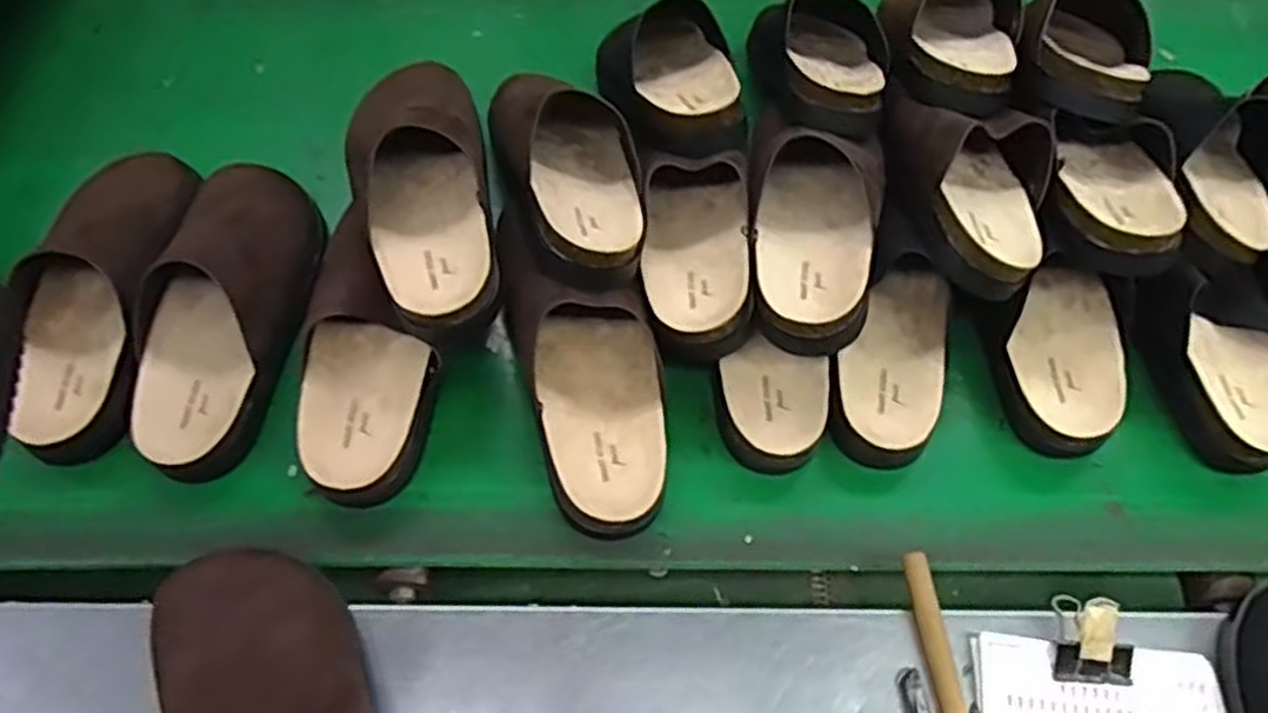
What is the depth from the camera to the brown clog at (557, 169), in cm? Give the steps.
Opposite edges: (534, 73), (602, 290)
Real size across the view ≈ 18.3 cm
Size in pixels = √((602 − 534)² + (290 − 73)²) = 227 px
Focal length ≈ 830 px
Distance from the camera = focal length × real size / size in pixels = 830 × 18.3 / 227 = 66.9 cm
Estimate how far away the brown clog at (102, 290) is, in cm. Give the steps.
Opposite edges: (137, 152), (43, 462)
Real size across the view ≈ 25.8 cm
Size in pixels = √((137 − 43)² + (462 − 152)²) = 324 px
Distance from the camera = focal length × real size / size in pixels = 830 × 25.8 / 324 = 66.1 cm
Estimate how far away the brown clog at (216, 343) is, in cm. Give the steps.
Opposite edges: (272, 169), (159, 471)
Real size across the view ≈ 25.2 cm
Size in pixels = √((272 − 159)² + (471 − 169)²) = 322 px
Distance from the camera = focal length × real size / size in pixels = 830 × 25.2 / 322 = 65.0 cm
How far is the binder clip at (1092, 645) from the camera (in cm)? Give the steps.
Opposite edges: (1093, 597), (1092, 684)
Real size across the view ≈ 5.7 cm
Size in pixels = √((1093 − 1092)² + (684 − 597)²) = 87 px
Distance from the camera = focal length × real size / size in pixels = 830 × 5.7 / 87 = 54.4 cm
